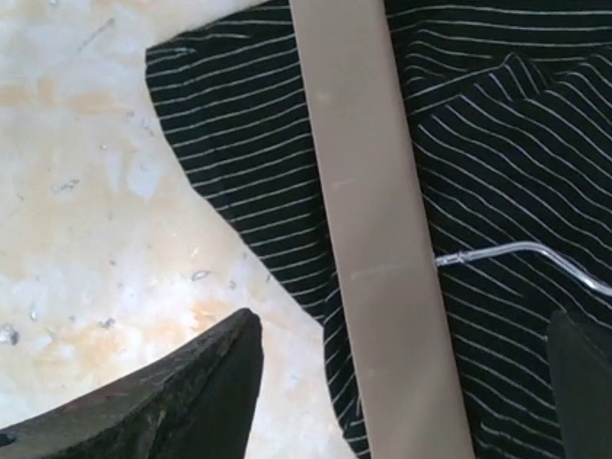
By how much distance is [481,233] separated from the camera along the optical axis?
0.181 m

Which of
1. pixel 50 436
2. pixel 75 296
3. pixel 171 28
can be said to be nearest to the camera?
pixel 50 436

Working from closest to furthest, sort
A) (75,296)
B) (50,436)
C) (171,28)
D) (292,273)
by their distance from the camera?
(50,436) → (292,273) → (171,28) → (75,296)

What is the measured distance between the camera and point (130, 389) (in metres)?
0.101

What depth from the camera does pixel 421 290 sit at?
178 mm

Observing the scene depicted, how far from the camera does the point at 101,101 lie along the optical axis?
25.0cm

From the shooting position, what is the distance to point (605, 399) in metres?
0.098

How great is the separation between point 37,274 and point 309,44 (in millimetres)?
143

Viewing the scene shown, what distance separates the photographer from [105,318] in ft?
0.840

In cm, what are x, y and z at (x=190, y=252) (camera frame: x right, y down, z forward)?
(-4.1, 0.9, 24.3)

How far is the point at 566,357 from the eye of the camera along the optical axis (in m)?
0.123

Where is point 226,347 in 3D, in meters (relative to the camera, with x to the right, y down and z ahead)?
(-0.014, 0.022, 0.122)

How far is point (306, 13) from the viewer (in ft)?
0.652

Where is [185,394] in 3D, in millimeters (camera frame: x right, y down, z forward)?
(-18, 25, 102)

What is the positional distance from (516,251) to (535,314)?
0.063ft

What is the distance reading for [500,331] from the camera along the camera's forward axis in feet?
0.574

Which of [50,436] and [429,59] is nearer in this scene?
[50,436]

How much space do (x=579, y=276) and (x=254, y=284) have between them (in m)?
0.116

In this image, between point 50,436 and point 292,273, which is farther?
point 292,273

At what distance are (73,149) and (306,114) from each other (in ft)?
0.321

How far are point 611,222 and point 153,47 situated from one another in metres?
0.166

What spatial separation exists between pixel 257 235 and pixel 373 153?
0.055m
